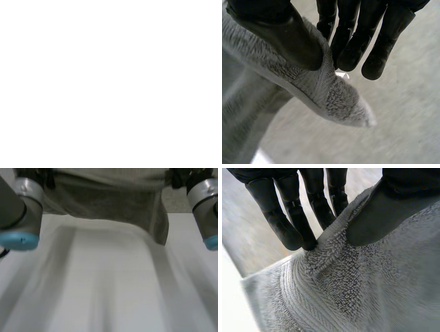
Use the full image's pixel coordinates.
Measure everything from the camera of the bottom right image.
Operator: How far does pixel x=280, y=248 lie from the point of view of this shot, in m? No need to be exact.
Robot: roughly 0.58 metres
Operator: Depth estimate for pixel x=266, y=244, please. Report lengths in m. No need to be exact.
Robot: roughly 0.59 metres
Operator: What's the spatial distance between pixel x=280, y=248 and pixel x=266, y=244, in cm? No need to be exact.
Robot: roughly 7 centimetres
